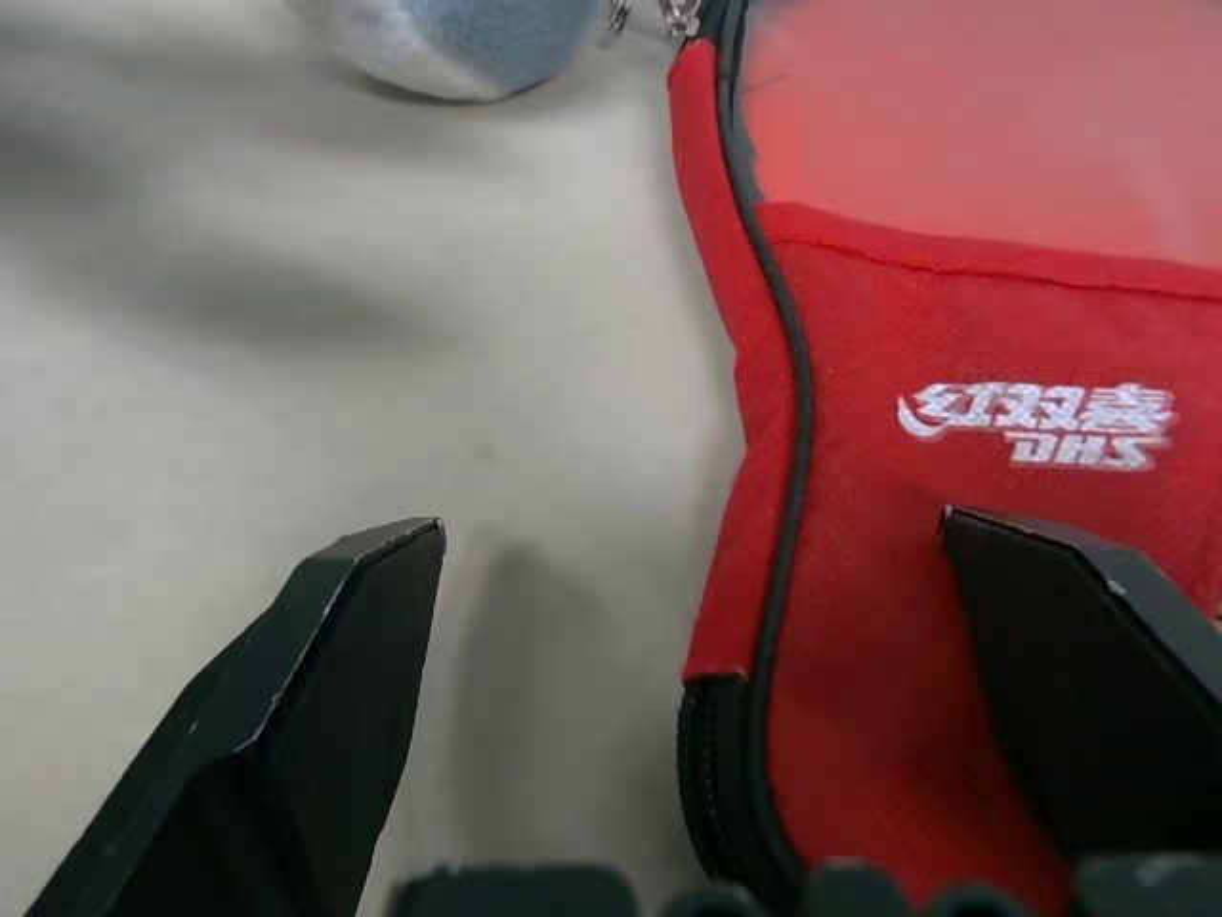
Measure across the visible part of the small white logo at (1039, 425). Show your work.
Actual span ≈ 4.0 cm
Endpoints: (898, 423), (1171, 427)
Span in pixels = sqrt((1171 - 898)^2 + (427 - 423)^2) = 273 px
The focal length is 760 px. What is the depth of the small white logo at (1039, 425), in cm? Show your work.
Distance = focal length * actual span / span in pixels = 760 * 4.0 / 273 = 11.1 cm
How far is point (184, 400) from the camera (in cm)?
12.8
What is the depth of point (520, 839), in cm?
9.3
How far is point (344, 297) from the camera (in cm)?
14.1
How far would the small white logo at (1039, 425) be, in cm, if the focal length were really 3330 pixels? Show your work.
Distance = focal length * actual span / span in pixels = 3330 * 4.0 / 273 = 48.8 cm
